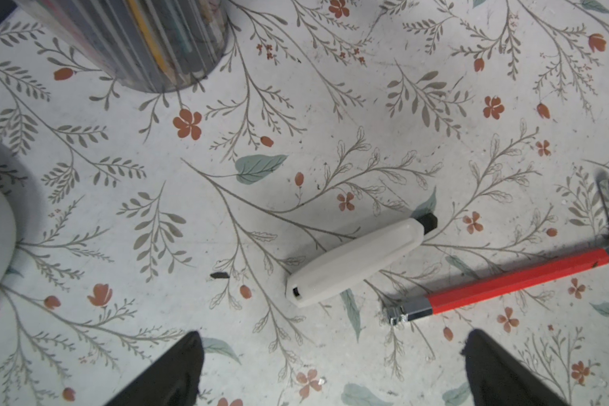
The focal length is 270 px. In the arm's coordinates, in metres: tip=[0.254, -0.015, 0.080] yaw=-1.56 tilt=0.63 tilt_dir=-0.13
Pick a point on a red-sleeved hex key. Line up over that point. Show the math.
Red-sleeved hex key: pixel (516, 281)
Where the gripper would land: (320, 305)
Offset right in the image ≈ 0.123 m
Offset up in the image ≈ 0.011 m
Image right, in the arm's axes = (cos(yaw), sin(yaw)) = (cos(-1.56), sin(-1.56)) = (0.011, -1.000)
Image up, in the arm's axes = (-sin(yaw), cos(yaw)) = (1.000, 0.011)
Move = offset right × image right + offset up × image up = 0.123 × (0.011, -1.000) + 0.011 × (1.000, 0.011) = (0.012, -0.123) m
New position = tip + move = (0.254, -0.015) + (0.012, -0.123) = (0.266, -0.138) m
Distance to move = √(0.012² + (-0.123)²) = 0.124 m
Lined up to begin with (within 0.02 m)? 0.124 ≥ 0.02, so no
